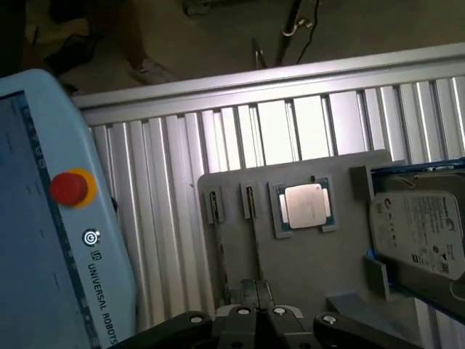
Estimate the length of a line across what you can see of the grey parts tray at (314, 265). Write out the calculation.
Physical size ≈ 16.9 cm
Opposite edges: (209, 264), (369, 242)
Size in the image = sqrt((369 - 209)^2 + (264 - 242)^2) = 162 px
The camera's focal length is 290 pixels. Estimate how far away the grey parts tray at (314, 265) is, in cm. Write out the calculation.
Distance = focal length * physical size / size in the image = 290 * 16.9 / 162 = 30.3 cm
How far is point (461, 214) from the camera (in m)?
0.17
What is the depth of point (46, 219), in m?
0.28
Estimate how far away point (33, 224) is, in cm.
27.6
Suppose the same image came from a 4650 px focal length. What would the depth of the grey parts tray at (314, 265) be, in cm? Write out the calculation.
Distance = focal length * physical size / size in the image = 4650 * 16.9 / 162 = 485.1 cm
